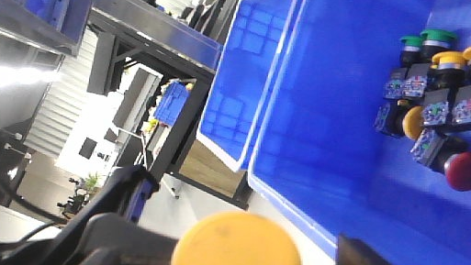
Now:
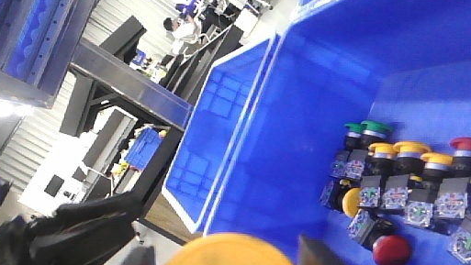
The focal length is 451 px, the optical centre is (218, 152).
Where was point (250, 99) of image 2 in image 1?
[289, 21]
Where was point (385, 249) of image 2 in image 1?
[459, 168]
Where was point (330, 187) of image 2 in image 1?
[385, 110]
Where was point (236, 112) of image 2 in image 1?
[269, 47]
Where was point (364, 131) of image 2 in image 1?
[425, 42]
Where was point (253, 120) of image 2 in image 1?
[296, 41]
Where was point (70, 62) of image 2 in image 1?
[91, 6]
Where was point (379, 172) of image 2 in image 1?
[446, 85]
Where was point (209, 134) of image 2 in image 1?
[242, 73]
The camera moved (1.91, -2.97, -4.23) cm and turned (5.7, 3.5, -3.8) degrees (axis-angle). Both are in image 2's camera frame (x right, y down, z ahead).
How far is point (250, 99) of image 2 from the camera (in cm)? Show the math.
Match in image 1: (289, 21)
Lens distortion: small
Corrected for the turn = (289, 21) rotated by (-5.7, -3.5, 3.8) degrees = (266, 73)
Shift in y = 73 - 99 = -26 px
Pixels from centre = 73 - 152 = -79 px
Depth = (focal length * move down - pixels from centre * move ahead) / shift = (451 * (-2.97) - (-79) * (-4.23)) / (-26) = (-1339.47 - 334.17) / (-26) = -1673.64 / (-26) = 64.4 cm
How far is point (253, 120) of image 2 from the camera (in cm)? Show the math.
Match in image 1: (296, 41)
Lens distortion: small
Corrected for the turn = (296, 41) rotated by (-5.7, -3.5, 3.8) degrees = (272, 93)
Shift in y = 93 - 120 = -27 px
Pixels from centre = 93 - 152 = -59 px
Depth = (focal length * move down - pixels from centre * move ahead) / shift = (451 * (-2.97) - (-59) * (-4.23)) / (-27) = (-1339.47 - 249.57) / (-27) = -1589.04 / (-27) = 58.9 cm
